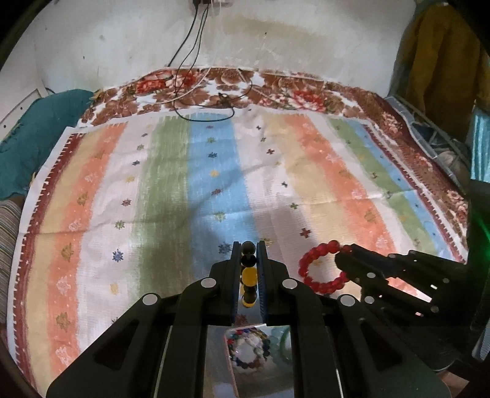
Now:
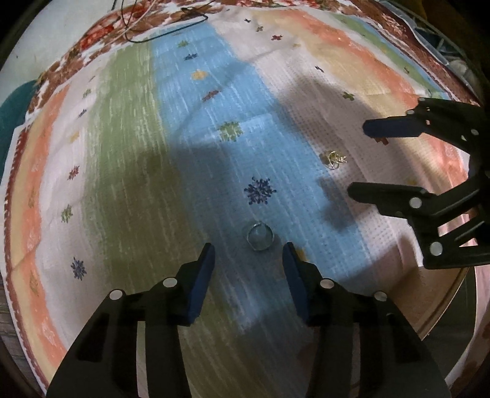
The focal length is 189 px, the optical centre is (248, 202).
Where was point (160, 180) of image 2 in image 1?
[181, 230]
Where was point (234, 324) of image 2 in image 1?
hidden
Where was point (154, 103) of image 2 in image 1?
[185, 184]
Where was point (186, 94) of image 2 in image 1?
[204, 185]
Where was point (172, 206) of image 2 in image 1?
[183, 243]
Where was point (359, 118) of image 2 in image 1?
[294, 221]
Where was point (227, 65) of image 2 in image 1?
[232, 170]
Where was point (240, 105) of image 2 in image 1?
[229, 203]
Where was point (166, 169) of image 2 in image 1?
[184, 225]
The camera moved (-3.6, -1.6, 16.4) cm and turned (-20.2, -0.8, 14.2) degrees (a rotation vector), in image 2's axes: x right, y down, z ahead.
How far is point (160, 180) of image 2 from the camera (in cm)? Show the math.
Match in image 1: (181, 230)
Lens distortion: too large to triangulate
Estimated depth ≈ 14.3 cm
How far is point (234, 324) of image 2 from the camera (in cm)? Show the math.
Match in image 1: hidden, so can't triangulate
Estimated depth ≈ 10.8 cm
